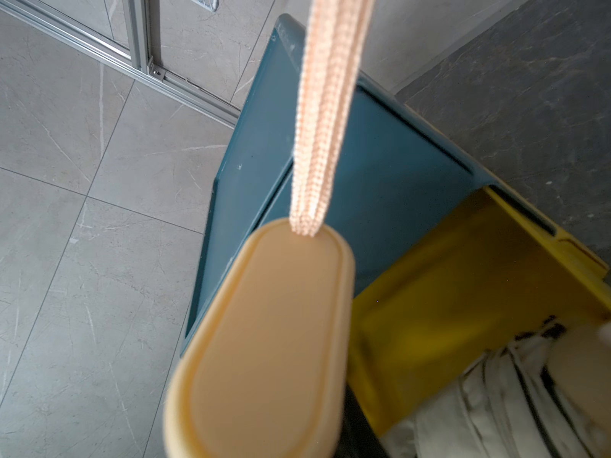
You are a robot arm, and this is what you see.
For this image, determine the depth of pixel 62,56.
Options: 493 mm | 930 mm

493 mm

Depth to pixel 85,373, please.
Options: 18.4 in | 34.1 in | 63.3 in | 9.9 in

18.4 in

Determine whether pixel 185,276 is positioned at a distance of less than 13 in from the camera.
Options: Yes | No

No

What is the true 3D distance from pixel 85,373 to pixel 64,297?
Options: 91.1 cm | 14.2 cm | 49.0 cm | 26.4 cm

14.2 cm

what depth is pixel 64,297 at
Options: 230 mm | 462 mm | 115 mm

462 mm

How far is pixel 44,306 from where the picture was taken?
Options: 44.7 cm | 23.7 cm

44.7 cm

